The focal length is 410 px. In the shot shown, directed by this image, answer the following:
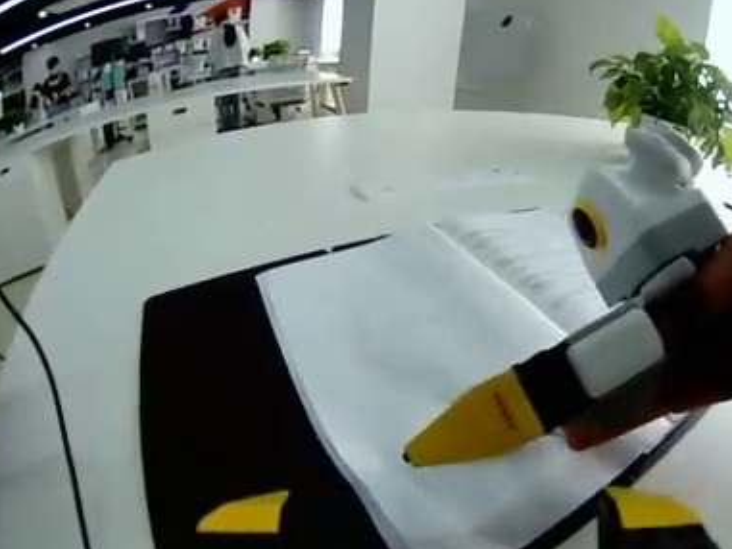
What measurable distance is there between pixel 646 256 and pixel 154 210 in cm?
58.8

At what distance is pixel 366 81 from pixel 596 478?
2.93 meters

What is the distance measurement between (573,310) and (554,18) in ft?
10.45

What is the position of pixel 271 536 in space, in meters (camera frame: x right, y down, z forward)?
(-0.026, 0.061, 0.080)

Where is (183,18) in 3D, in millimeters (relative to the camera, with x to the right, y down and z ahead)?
(-2341, -3056, 3788)

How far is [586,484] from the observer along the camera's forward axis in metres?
0.17

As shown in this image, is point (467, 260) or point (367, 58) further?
point (367, 58)

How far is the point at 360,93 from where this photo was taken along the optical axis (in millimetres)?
2790

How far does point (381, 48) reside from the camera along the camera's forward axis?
253.8cm

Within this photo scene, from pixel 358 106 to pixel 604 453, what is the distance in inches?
118.39

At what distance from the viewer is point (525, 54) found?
9.102 feet

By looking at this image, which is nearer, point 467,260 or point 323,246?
point 467,260

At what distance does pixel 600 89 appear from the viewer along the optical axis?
90.17 inches

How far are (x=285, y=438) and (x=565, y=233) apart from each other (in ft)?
1.20

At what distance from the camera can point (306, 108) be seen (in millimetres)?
4011

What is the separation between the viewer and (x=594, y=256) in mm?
180

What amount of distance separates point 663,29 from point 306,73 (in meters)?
2.53

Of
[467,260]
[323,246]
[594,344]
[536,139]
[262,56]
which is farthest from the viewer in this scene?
[262,56]

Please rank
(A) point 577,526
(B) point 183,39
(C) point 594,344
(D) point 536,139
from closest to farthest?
(C) point 594,344 → (A) point 577,526 → (D) point 536,139 → (B) point 183,39

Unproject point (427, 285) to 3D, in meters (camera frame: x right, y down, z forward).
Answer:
(0.051, 0.009, 0.333)

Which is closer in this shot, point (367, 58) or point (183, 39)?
point (367, 58)

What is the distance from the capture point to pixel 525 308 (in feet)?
0.97

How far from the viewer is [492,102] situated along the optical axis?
324.8cm
